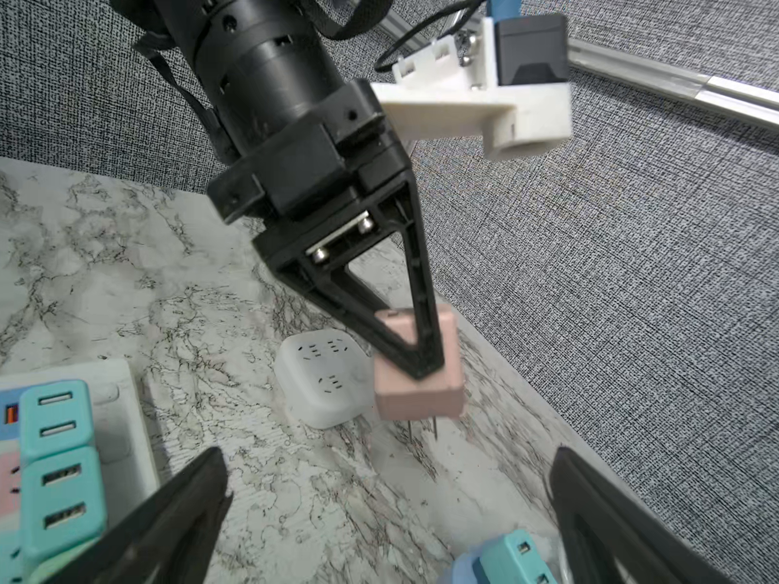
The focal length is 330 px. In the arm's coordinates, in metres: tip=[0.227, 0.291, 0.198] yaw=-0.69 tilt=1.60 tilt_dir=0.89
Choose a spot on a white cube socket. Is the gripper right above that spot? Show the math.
White cube socket: pixel (322, 363)
Going straight down, the gripper lands: below the picture
Offset right in the picture ≈ -0.004 m
Offset up in the picture ≈ 0.215 m
Picture right, in the arm's axes = (cos(yaw), sin(yaw)) = (cos(-0.69), sin(-0.69)) = (0.771, -0.637)
Picture up, in the arm's axes = (-sin(yaw), cos(yaw)) = (0.637, 0.771)
Move = offset right · picture right + offset up · picture up = -0.004 · (0.771, -0.637) + 0.215 · (0.637, 0.771) = (0.134, 0.168) m
Goal = tip + move = (0.227, 0.291) + (0.134, 0.168) = (0.361, 0.459) m
Length of the move = √(0.134² + 0.168²) = 0.215 m
Lined up (within 0.02 m)? 0.215 ≥ 0.02, so no
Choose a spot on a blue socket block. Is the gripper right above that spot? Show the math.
Blue socket block: pixel (55, 410)
Going straight down, the gripper lands: below the picture
Offset right in the picture ≈ -0.135 m
Offset up in the picture ≈ 0.063 m
Picture right, in the arm's axes = (cos(yaw), sin(yaw)) = (cos(-0.69), sin(-0.69)) = (0.771, -0.637)
Picture up, in the arm's axes = (-sin(yaw), cos(yaw)) = (0.637, 0.771)
Move = offset right · picture right + offset up · picture up = -0.135 · (0.771, -0.637) + 0.063 · (0.637, 0.771) = (-0.064, 0.135) m
Goal = tip + move = (0.227, 0.291) + (-0.064, 0.135) = (0.163, 0.426) m
Length of the move = √((-0.064)² + 0.135²) = 0.149 m
Lined up (within 0.02 m)? 0.149 ≥ 0.02, so no
